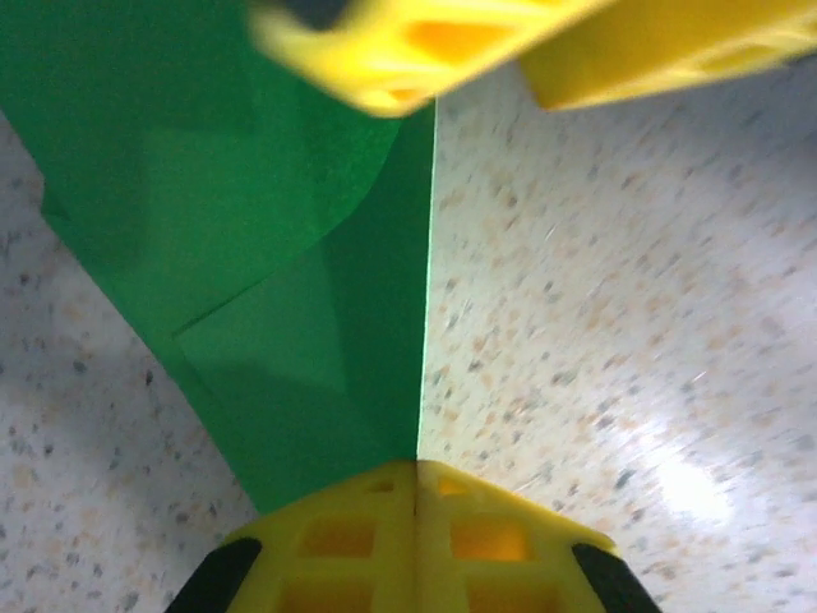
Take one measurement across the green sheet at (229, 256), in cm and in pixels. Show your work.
Actual size ~ 7.9 cm
Endpoints: (77, 256), (427, 256)
Apparent size = 427 - 77 = 350 px
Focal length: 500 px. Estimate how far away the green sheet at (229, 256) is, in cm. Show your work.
Depth = focal length * actual size / apparent size = 500 * 7.9 / 350 = 11.3 cm
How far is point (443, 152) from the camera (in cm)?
12.0
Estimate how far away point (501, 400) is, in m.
0.12
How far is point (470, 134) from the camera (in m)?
0.12
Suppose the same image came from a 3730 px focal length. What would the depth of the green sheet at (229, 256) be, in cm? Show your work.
Depth = focal length * actual size / apparent size = 3730 * 7.9 / 350 = 84.2 cm
